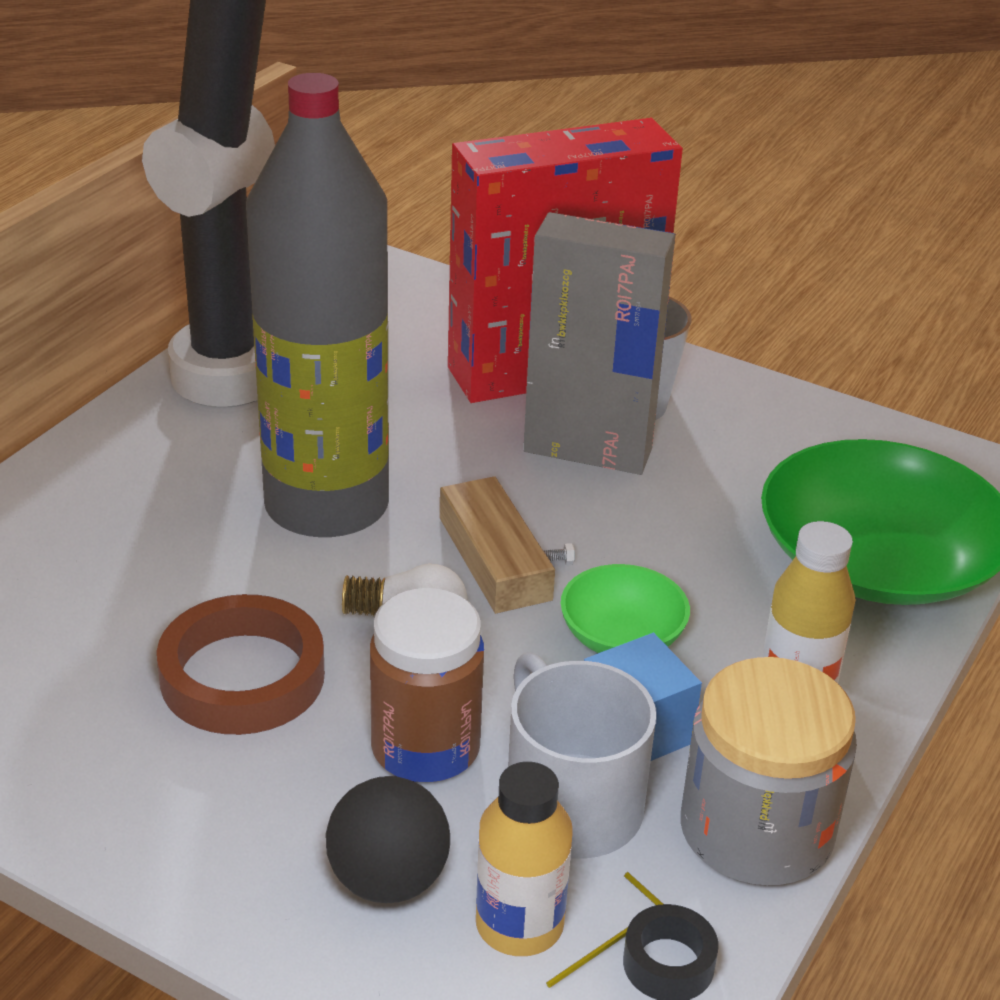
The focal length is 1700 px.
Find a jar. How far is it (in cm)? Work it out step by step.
Position in the image: (768, 770)
Edges: (742, 881), (791, 660)
Size in the image = sqrt((791 - 742)^2 + (881 - 660)^2) = 226 px
Physical size: about 12.3 cm
Distance from the camera = focal length * physical size / size in the image = 1700 * 12.3 / 226 = 92.5 cm
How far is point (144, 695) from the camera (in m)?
1.038
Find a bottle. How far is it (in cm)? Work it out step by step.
Position in the image: (320, 321)
Edges: (252, 305), (387, 304)
Size in the image = sqrt((387 - 252)^2 + (305 - 304)^2) = 135 px
Physical size: about 8.6 cm
Distance from the camera = focal length * physical size / size in the image = 1700 * 8.6 / 135 = 108.3 cm
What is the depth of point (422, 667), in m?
0.930
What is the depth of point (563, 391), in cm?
121.4
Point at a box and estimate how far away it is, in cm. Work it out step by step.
Position in the image: (596, 341)
Edges: (529, 336), (662, 350)
Size in the image = sqrt((662 - 529)^2 + (350 - 336)^2) = 134 px
Physical size: about 9.4 cm
Distance from the camera = focal length * physical size / size in the image = 1700 * 9.4 / 134 = 119.3 cm
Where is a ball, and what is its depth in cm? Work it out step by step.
Position in the image: (388, 839)
Edges: (388, 776), (388, 902)
Size in the image = 902 - 776 = 126 px
Physical size: about 6.5 cm
Distance from the camera = focal length * physical size / size in the image = 1700 * 6.5 / 126 = 87.7 cm
